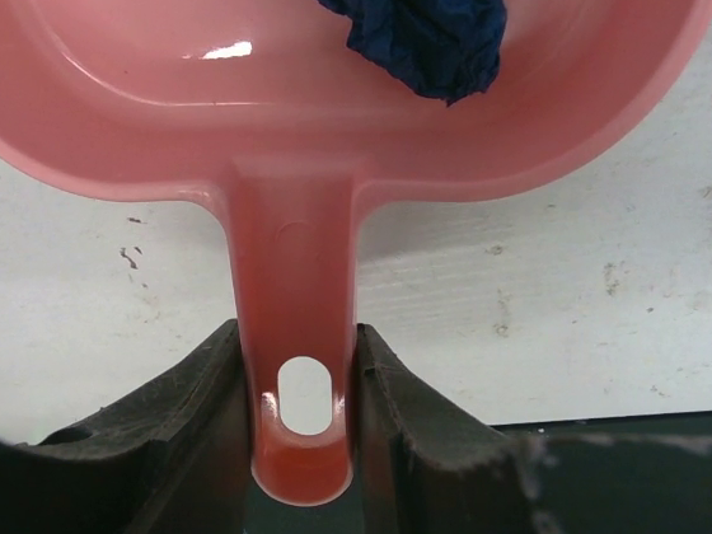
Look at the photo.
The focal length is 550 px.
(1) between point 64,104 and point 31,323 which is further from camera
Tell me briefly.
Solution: Point 31,323 lies farther out.
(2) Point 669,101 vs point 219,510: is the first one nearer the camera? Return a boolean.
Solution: False
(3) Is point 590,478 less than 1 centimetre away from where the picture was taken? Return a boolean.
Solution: False
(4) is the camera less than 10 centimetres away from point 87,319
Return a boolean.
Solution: False
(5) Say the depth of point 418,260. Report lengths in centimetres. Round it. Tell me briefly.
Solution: 17 centimetres, roughly.
